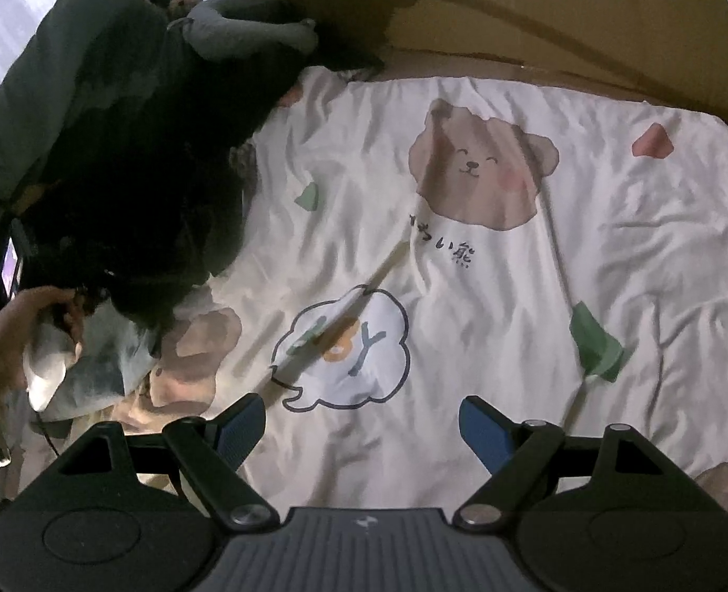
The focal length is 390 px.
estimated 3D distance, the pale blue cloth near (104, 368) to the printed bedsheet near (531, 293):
0.510 meters
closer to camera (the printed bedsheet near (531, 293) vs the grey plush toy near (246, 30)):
The printed bedsheet
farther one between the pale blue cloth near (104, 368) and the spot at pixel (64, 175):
The spot at pixel (64, 175)
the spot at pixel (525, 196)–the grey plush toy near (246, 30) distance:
0.573 meters
